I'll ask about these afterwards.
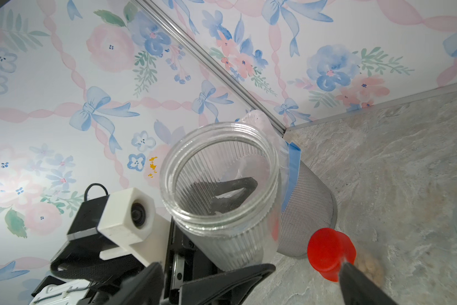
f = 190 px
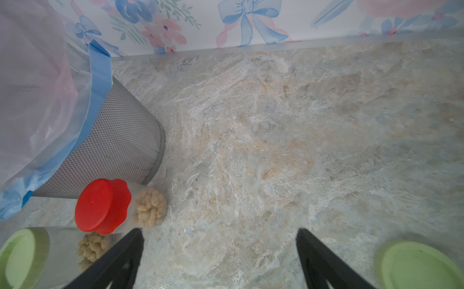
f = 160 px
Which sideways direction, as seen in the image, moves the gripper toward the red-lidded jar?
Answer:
left
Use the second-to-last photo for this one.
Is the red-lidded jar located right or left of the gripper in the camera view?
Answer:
right
